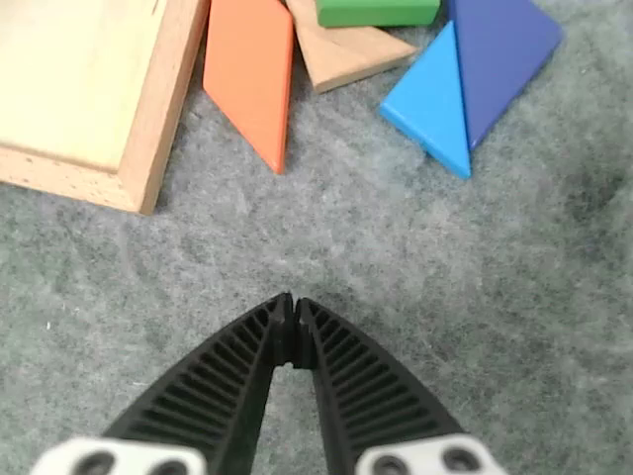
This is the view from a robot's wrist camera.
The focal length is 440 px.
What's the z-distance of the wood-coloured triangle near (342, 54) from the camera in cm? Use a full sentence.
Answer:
Along the camera's viewing axis, the wood-coloured triangle near (342, 54) is 13.5 cm out.
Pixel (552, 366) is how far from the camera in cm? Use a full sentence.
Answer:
The distance between the lens and pixel (552, 366) is 13.4 cm.
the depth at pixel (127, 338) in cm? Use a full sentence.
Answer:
In this image, the depth of pixel (127, 338) is roughly 13.5 cm.
